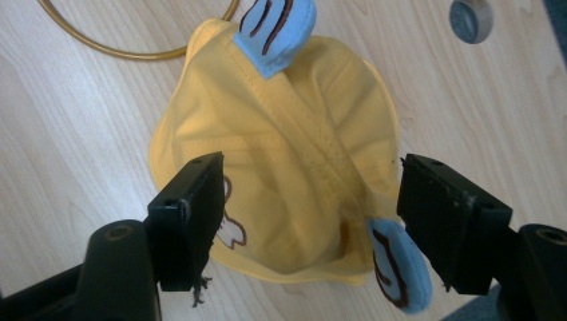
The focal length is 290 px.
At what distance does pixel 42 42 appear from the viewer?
21.2 cm

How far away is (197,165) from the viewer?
91 mm

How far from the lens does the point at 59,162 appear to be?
8.47 inches

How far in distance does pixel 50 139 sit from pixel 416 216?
0.250m

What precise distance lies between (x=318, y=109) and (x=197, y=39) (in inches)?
5.73

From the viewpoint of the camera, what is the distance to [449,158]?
0.279 m

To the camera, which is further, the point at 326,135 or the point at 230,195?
the point at 230,195

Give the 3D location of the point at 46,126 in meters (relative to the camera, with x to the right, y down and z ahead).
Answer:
(-0.175, -0.025, 0.213)

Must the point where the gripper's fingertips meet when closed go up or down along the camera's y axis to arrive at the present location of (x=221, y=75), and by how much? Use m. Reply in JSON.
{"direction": "up", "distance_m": 0.047}

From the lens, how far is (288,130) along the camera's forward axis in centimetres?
11.6

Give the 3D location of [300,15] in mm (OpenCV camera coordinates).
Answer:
(7, -56, 112)

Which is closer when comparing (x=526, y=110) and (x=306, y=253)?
(x=306, y=253)

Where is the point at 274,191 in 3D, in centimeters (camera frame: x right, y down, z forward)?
(-0.4, 1.5, 14.2)

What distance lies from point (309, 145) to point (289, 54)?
0.038m

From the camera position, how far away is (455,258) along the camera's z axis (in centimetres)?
7.1

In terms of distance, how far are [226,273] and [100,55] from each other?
0.198 metres

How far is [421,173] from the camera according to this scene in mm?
85

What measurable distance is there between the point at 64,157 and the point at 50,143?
0.014 metres

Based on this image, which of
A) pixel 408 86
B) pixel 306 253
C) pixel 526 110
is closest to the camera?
pixel 306 253

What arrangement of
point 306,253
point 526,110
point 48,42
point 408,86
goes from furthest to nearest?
1. point 526,110
2. point 408,86
3. point 48,42
4. point 306,253

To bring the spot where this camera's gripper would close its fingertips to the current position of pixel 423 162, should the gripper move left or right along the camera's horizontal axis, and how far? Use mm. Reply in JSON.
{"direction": "right", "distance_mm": 34}

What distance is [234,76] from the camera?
0.134 m

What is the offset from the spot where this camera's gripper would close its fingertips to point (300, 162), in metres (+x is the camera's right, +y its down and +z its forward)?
(-0.001, -0.005, 0.019)

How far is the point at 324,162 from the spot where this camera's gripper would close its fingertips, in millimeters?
9

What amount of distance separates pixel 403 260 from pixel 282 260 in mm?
62

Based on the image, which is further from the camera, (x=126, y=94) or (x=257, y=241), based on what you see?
(x=126, y=94)

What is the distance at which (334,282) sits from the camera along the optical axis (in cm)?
25.8
